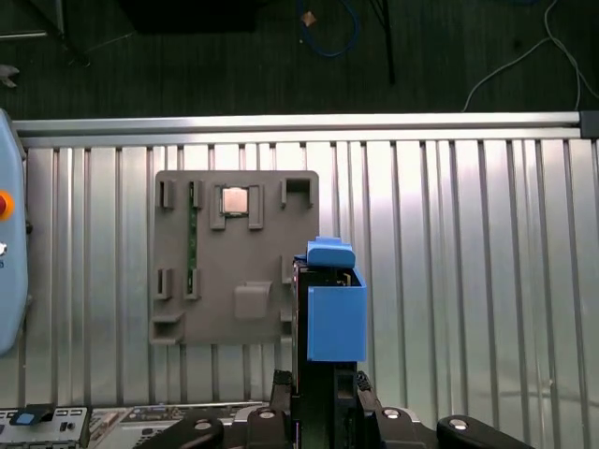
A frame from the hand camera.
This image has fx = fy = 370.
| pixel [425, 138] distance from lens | 489 millimetres |
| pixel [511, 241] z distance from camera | 485 millimetres |
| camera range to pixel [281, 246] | 466 millimetres |
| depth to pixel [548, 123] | 498 millimetres |
